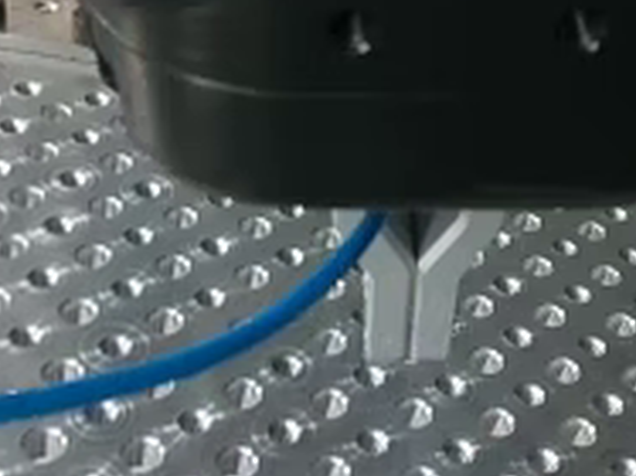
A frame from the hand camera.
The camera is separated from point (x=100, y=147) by 29.6 centimeters.
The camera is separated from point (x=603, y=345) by 26.8 centimeters.
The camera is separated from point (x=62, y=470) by 21.0 centimeters.
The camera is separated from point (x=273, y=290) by 26.2 centimeters.
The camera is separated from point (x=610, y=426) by 24.6 centimeters.
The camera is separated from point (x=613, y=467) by 23.8 centimeters.
